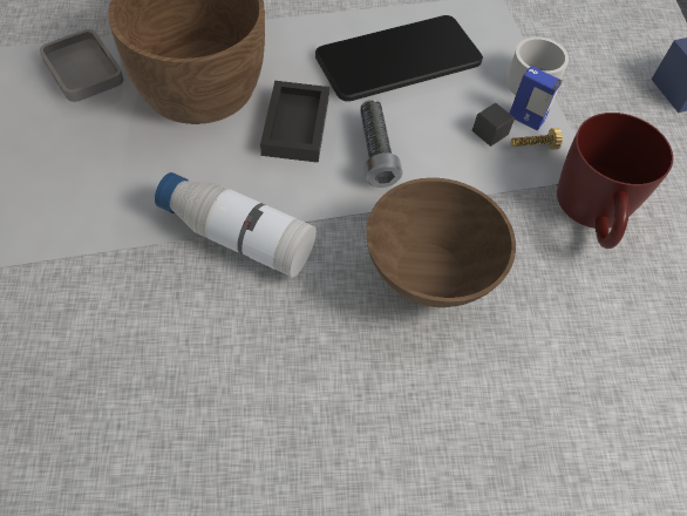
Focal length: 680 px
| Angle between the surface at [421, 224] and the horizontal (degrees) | 55° |
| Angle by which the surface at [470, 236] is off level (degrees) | 57° |
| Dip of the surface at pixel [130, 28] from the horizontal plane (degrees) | 85° |
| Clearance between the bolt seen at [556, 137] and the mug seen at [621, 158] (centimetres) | 2.2 cm |
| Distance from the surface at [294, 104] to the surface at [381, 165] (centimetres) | 11.7 cm |
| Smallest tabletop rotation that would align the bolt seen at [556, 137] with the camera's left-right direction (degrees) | 9° |
